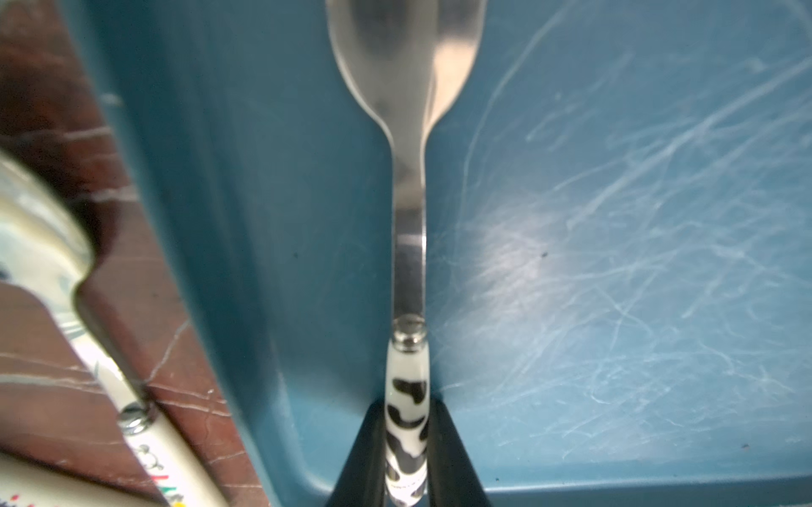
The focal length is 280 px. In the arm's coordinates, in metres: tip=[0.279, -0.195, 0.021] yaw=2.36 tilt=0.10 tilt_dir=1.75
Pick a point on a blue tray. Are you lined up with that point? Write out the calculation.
Blue tray: pixel (614, 263)
Spot straight below the gripper: (405, 412)
Gap right in the image ≈ 0.050 m
Gap up in the image ≈ 0.054 m
Image right, in the arm's axes = (cos(yaw), sin(yaw)) = (cos(2.36), sin(2.36)) = (-0.710, 0.704)
Image up, in the arm's axes = (-sin(yaw), cos(yaw)) = (-0.704, -0.710)
Move = gap right * image right + gap up * image up = 0.050 * (-0.710, 0.704) + 0.054 * (-0.704, -0.710) = (-0.074, -0.003) m
New position = tip + move = (0.279, -0.195) + (-0.074, -0.003) = (0.205, -0.198) m
Distance to move = sqrt((-0.074)^2 + (-0.003)^2) = 0.074 m
Lined up (within 0.02 m)? 0.074 >= 0.02, so no
